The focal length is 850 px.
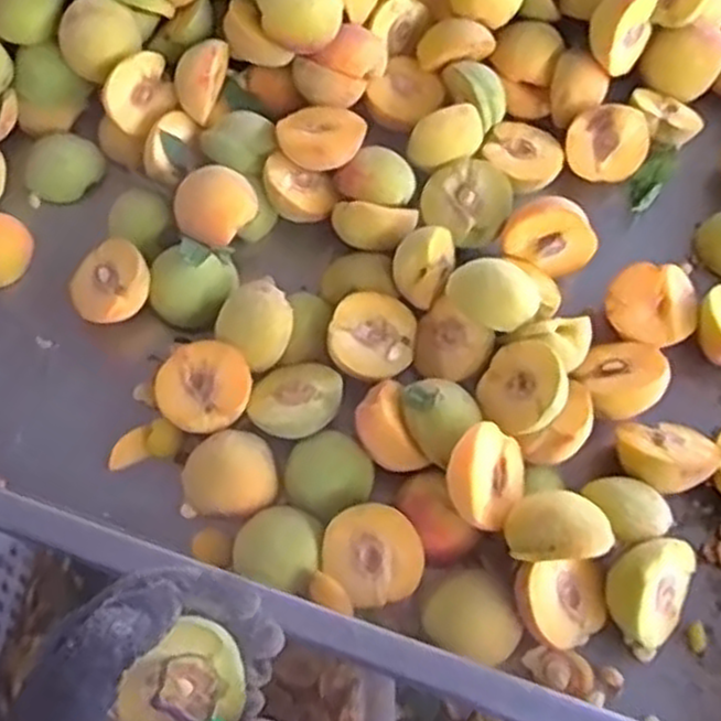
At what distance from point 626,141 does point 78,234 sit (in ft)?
1.387

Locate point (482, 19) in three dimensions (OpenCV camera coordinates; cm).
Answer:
(9.4, -26.4, 66.8)

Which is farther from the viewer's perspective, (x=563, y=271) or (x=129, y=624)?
(x=563, y=271)

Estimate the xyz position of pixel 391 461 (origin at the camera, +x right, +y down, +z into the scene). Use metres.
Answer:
(0.020, 0.064, 0.540)

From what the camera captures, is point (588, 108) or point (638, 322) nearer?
point (638, 322)

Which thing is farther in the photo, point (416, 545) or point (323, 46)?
point (323, 46)

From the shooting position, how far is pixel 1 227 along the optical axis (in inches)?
24.58

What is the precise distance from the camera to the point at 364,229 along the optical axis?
0.611m

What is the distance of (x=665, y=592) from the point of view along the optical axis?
51.3cm

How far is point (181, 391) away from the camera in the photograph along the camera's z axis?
55.9 cm

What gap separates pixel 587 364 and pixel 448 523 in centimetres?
15.1

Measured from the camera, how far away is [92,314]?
0.595 metres

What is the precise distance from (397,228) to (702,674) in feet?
1.135

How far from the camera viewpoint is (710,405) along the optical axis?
1.990ft

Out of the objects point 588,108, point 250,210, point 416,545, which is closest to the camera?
point 416,545

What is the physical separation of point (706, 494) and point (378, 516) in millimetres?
227

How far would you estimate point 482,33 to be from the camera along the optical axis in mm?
666

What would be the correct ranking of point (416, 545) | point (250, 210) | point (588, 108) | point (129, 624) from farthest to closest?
1. point (588, 108)
2. point (250, 210)
3. point (416, 545)
4. point (129, 624)

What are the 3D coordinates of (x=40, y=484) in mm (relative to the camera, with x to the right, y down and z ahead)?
(-213, 83, 555)

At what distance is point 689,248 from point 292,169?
0.310m

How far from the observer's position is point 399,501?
54.6cm

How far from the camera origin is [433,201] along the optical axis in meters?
0.638

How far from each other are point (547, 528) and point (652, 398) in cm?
13.9
